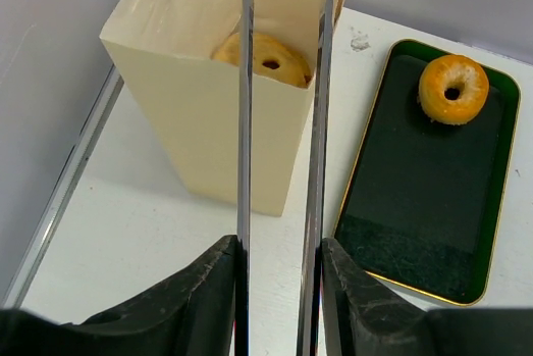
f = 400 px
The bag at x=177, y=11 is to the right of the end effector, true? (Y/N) N
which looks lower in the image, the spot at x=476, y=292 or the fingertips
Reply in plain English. In the image, the spot at x=476, y=292 appears lower than the fingertips.
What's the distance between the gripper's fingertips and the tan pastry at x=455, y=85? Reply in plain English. I'd put it at 441mm.
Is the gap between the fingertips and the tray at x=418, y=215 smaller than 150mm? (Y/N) N
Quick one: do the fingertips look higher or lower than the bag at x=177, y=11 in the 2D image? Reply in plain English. In the 2D image, the fingertips appear lower than the bag at x=177, y=11.
